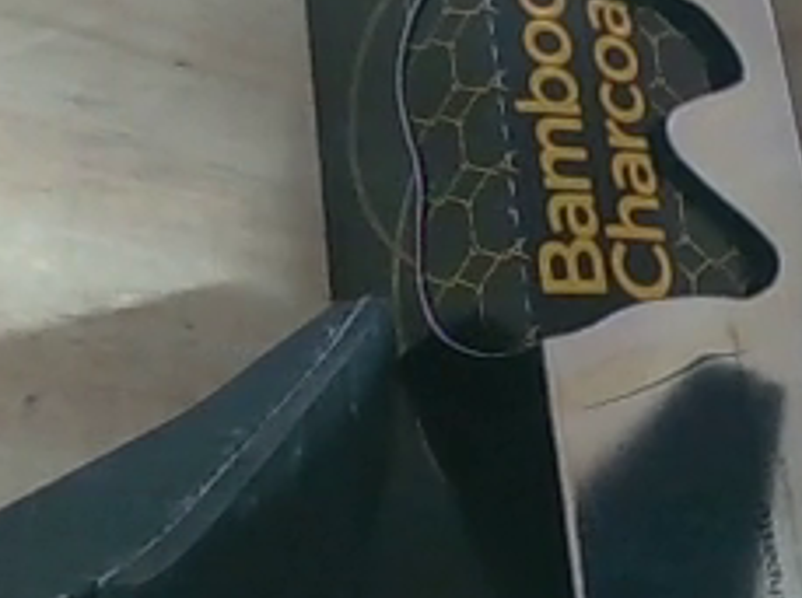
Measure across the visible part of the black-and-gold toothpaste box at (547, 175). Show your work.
Actual span ~ 5.7 cm
Opposite edges: (327, 196), (797, 152)
Span in pixels = sqrt((797 - 327)**2 + (196 - 152)**2) = 472 px
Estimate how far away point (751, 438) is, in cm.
14.6
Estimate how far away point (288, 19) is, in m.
0.179
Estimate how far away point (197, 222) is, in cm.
15.9
